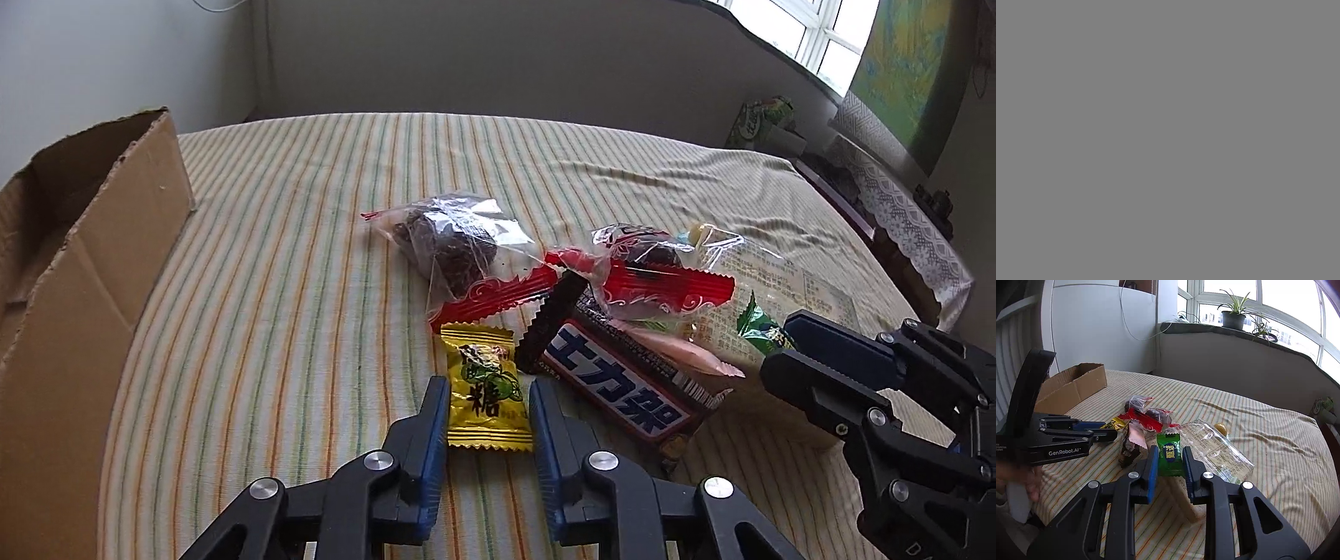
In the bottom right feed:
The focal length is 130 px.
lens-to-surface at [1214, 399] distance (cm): 28.3
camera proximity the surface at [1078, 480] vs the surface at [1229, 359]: surface at [1078, 480]
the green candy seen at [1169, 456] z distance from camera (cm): 11.5
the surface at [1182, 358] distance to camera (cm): 71.3
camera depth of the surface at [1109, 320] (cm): 39.2
